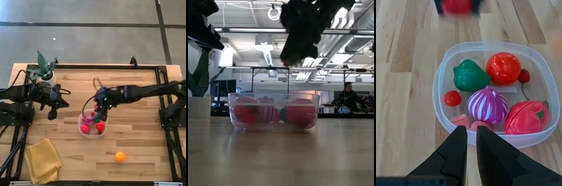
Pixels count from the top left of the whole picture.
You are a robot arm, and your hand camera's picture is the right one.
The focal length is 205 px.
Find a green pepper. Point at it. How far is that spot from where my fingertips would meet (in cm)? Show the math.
Where the fingertips would meet: at (475, 136), depth ≈ 11.0 cm
Green pepper: at (470, 75), depth ≈ 30.9 cm
Ahead = object depth − fingertip depth = 30.9 − 11.0 = 19.9 cm
Right of the fingertips ≈ 1.1 cm
Down from the fingertips ≈ -5.8 cm
Distance = √(ahead² + right² + down²) = √(19.9² + 1.1² + (-5.8)²) = 20.8 cm
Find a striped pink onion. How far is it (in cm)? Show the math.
Location: (488, 105)
Edges: (472, 95), (505, 117)
Size in pixels = √((505 − 472)² + (117 − 95)²) = 40 px
True size ≈ 5.6 cm
Depth = focal length × true size ÷ size in pixels = 205 × 5.6 ÷ 40 = 28.7 cm
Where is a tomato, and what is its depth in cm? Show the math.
Location: (503, 67)
Edges: (486, 69), (521, 69)
Size in pixels = 521 − 486 = 35 px
True size ≈ 5.5 cm
Depth = focal length × true size ÷ size in pixels = 205 × 5.5 ÷ 35 = 32.2 cm
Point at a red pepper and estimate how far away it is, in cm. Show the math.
Location: (525, 117)
Edges: (506, 117), (547, 117)
Size in pixels = 547 − 506 = 41 px
True size ≈ 5.4 cm
Depth = focal length × true size ÷ size in pixels = 205 × 5.4 ÷ 41 = 27.0 cm
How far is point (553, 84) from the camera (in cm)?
35.1
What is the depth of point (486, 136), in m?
0.09
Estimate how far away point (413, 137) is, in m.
0.30
